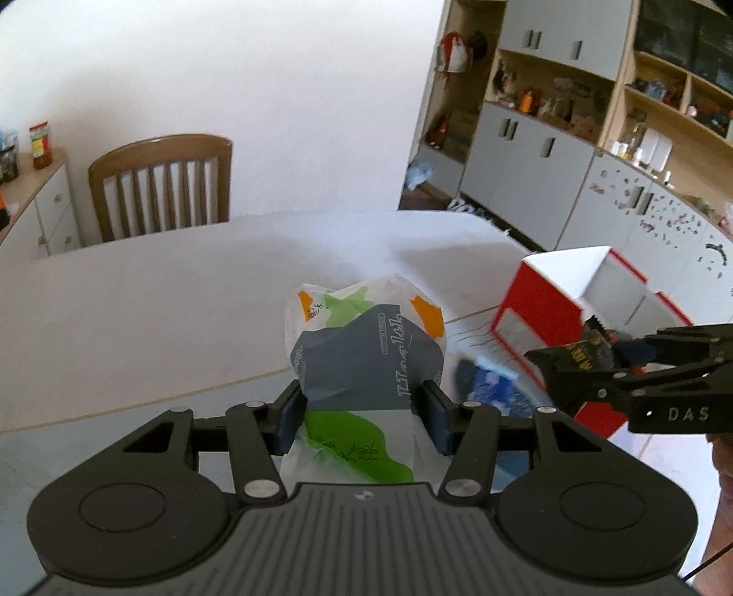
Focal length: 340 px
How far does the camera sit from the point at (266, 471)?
2.7 inches.

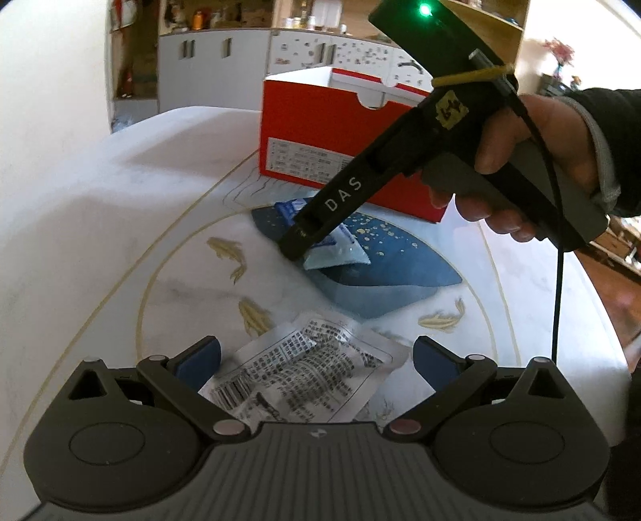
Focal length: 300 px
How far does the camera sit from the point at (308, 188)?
12.4 inches.

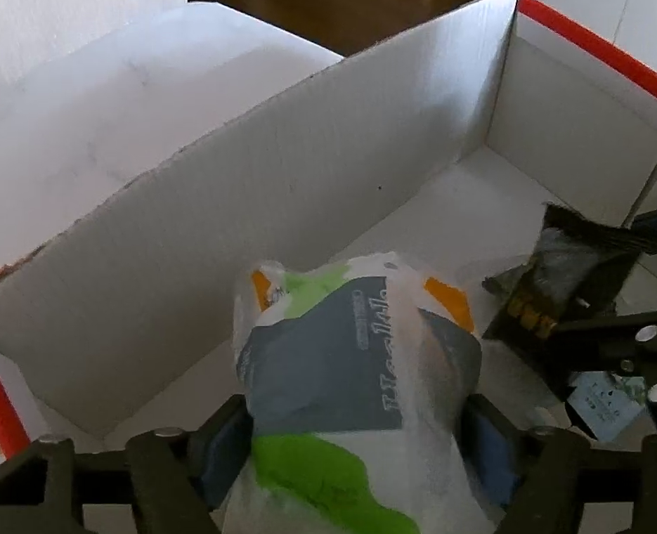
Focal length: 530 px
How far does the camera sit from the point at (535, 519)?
2.6 inches.

